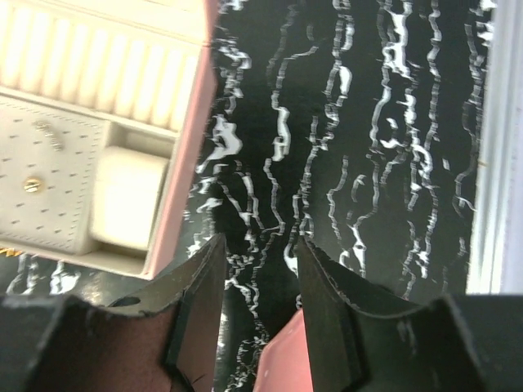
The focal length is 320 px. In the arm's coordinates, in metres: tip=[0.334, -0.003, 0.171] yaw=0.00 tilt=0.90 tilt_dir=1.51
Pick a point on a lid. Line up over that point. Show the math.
Lid: pixel (182, 20)
Where the gripper would land: (251, 224)
Gap right in the picture ≈ -0.049 m
Gap up in the picture ≈ 0.147 m
Picture right, in the arm's axes = (cos(yaw), sin(yaw)) = (cos(0.00), sin(0.00)) = (1.000, 0.000)
Picture up, in the arm's axes = (-sin(yaw), cos(yaw)) = (0.000, 1.000)
Move = gap right × picture right + gap up × picture up = -0.049 × (1.000, 0.000) + 0.147 × (0.000, 1.000) = (-0.049, 0.147) m
New position = tip + move = (0.334, -0.003) + (-0.049, 0.147) = (0.285, 0.144) m
Distance to move = √((-0.049)² + 0.147²) = 0.155 m
Lined up before moving (within 0.02 m)? 0.155 ≥ 0.02, so no
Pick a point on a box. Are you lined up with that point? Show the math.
Box: pixel (104, 77)
Where the gripper would land: (251, 224)
Gap right in the picture ≈ -0.108 m
Gap up in the picture ≈ 0.112 m
Picture right, in the arm's axes = (cos(yaw), sin(yaw)) = (cos(0.00), sin(0.00)) = (1.000, 0.000)
Picture up, in the arm's axes = (-sin(yaw), cos(yaw)) = (0.000, 1.000)
Move = gap right × picture right + gap up × picture up = -0.108 × (1.000, 0.000) + 0.112 × (0.000, 1.000) = (-0.108, 0.112) m
New position = tip + move = (0.334, -0.003) + (-0.108, 0.112) = (0.226, 0.109) m
Distance to move = √((-0.108)² + 0.112²) = 0.156 m
Lined up (within 0.02 m)? 0.156 ≥ 0.02, so no
